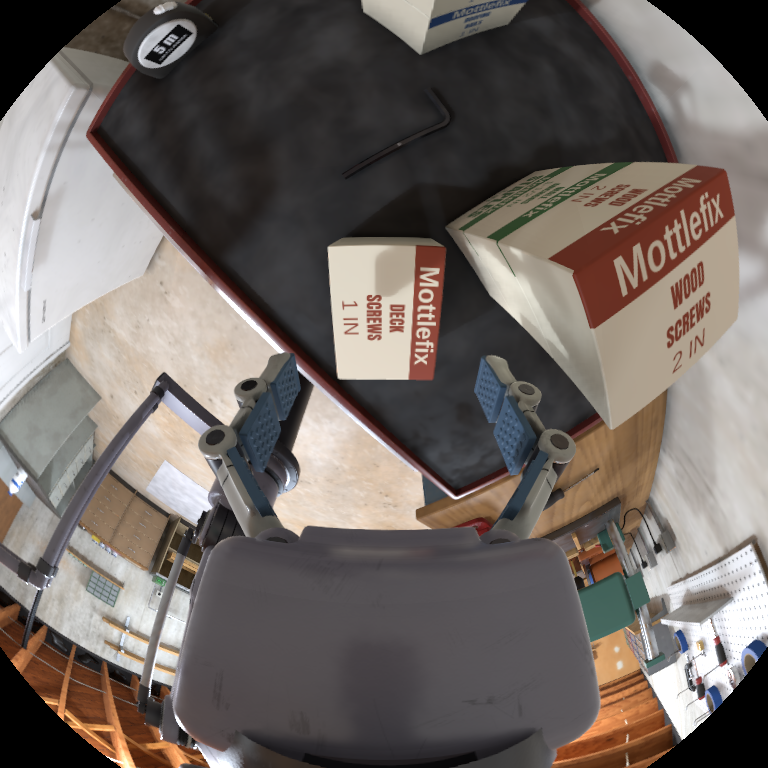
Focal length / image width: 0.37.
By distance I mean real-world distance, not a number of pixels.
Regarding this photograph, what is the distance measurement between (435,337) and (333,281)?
0.248ft

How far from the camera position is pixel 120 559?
6.187ft

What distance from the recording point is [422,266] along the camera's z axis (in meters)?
0.156

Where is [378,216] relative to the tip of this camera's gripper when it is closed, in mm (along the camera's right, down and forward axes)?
(-6, -122, 45)

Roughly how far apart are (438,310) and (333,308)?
0.219 ft

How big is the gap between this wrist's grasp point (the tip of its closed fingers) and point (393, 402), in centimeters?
14.6

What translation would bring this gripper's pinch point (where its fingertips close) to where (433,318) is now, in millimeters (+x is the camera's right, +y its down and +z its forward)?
(30, -39, 35)

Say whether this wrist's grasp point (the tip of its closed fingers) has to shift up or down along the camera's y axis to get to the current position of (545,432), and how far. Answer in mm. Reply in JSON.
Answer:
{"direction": "down", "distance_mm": 21}

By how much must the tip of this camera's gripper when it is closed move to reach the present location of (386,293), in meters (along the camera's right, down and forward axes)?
(-0.001, -0.052, 0.026)

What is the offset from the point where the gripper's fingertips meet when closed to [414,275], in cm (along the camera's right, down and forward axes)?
(1.6, -6.2, 1.9)

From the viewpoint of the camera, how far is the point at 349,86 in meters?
0.121

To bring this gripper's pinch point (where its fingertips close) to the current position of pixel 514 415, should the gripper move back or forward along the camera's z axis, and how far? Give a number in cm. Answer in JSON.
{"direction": "back", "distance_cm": 3.9}

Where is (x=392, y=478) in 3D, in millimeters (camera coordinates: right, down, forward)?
(60, 666, 1900)

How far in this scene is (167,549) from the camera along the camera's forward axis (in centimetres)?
222.2

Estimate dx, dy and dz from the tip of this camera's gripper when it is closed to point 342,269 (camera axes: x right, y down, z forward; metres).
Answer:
(-0.027, -0.065, 0.017)

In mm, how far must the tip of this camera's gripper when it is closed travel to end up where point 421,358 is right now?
59

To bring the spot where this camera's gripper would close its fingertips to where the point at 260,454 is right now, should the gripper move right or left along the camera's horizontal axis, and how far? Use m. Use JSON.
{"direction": "left", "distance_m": 0.050}

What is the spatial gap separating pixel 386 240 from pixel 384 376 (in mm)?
95

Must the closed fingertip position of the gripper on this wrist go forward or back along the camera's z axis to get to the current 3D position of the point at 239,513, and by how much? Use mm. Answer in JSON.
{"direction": "back", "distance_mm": 70}

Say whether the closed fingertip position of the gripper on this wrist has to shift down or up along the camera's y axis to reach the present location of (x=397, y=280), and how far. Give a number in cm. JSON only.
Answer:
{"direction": "up", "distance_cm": 5.9}
